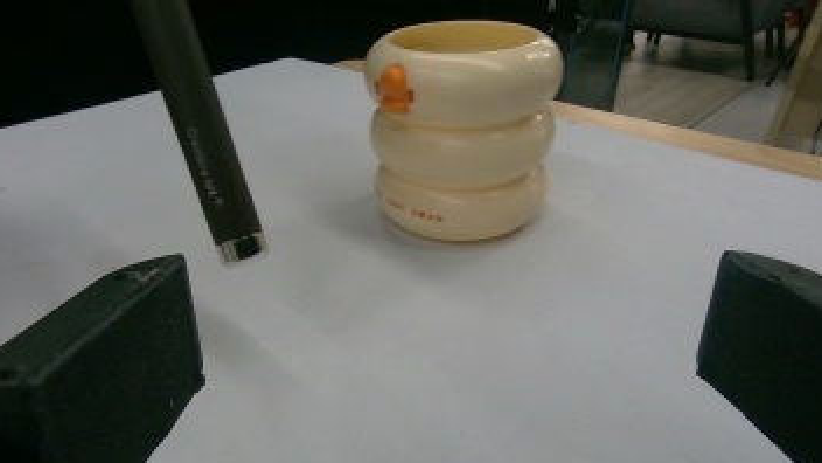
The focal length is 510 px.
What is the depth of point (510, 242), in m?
0.286
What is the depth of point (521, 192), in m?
0.274
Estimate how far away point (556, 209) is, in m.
0.313
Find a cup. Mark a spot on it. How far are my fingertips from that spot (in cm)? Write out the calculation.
Where the fingertips would meet: at (452, 309), depth ≈ 11.2 cm
Cup: at (463, 75), depth ≈ 22.7 cm
Ahead = object depth − fingertip depth = 22.7 − 11.2 = 11.5 cm
Right of the fingertips ≈ 1.4 cm
Down from the fingertips ≈ -9.8 cm
Total distance = √(ahead² + right² + down²) = √(11.5² + 1.4² + (-9.8)²) = 15.2 cm
